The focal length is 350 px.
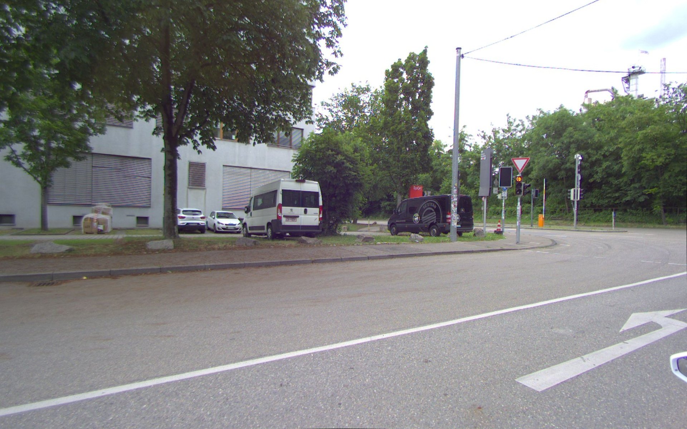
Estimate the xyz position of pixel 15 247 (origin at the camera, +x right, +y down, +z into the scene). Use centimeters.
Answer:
(-915, 81, 973)

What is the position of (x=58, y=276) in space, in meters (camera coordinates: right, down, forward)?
(-6.07, 1.21, 7.42)

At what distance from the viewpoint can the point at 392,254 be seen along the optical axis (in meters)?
12.0

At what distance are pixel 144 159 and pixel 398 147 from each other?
770 inches

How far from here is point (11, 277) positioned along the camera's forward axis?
278 inches

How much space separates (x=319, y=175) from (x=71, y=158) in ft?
58.0

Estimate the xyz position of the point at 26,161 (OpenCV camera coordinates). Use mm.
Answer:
(-19969, -3370, 21983)

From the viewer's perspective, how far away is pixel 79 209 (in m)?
23.5

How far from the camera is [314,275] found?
8225 mm

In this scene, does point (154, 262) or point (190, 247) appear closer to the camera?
point (154, 262)

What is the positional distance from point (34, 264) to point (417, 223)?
16.8 m

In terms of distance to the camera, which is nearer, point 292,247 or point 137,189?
point 292,247

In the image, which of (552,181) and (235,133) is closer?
(235,133)

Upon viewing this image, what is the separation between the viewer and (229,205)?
28.8 metres

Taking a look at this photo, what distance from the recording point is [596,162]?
36.9 meters

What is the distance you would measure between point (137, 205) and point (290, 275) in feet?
71.9

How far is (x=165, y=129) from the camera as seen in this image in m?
12.0

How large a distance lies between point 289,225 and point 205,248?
383 cm

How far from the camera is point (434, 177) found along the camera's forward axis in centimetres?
6402

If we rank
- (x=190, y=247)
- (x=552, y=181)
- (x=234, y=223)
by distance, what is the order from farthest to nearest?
(x=552, y=181) → (x=234, y=223) → (x=190, y=247)

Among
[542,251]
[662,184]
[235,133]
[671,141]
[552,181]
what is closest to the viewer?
[542,251]

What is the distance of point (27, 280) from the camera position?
7043mm

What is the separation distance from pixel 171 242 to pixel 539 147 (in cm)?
3922
